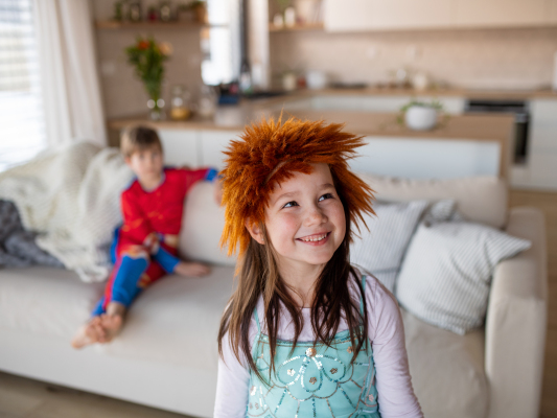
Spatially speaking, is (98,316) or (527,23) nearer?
(98,316)

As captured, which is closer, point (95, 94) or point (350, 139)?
point (350, 139)

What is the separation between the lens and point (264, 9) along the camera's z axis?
5.99 m

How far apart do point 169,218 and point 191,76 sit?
9.83 ft

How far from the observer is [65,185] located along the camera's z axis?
8.40ft

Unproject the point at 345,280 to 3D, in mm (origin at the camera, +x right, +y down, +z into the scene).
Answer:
(137, 146, 1113)

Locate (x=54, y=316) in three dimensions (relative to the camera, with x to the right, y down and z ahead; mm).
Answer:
(-829, 397, 2041)

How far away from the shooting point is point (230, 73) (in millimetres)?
6069

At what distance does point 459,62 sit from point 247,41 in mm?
2339

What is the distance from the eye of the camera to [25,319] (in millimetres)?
2092

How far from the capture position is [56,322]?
6.69ft

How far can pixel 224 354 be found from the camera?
1116mm

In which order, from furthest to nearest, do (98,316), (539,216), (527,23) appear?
(527,23)
(539,216)
(98,316)

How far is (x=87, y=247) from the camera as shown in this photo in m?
2.38

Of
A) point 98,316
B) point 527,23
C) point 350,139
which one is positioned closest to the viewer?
point 350,139

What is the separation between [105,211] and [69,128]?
145cm

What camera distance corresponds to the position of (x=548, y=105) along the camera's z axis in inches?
189

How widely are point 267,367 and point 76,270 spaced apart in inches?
57.5

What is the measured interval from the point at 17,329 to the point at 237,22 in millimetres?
4674

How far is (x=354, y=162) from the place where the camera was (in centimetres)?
271

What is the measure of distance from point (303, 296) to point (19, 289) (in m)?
1.49

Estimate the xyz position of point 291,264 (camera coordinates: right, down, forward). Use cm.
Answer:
(3, 11, 109)

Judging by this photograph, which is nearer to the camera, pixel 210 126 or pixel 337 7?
pixel 210 126
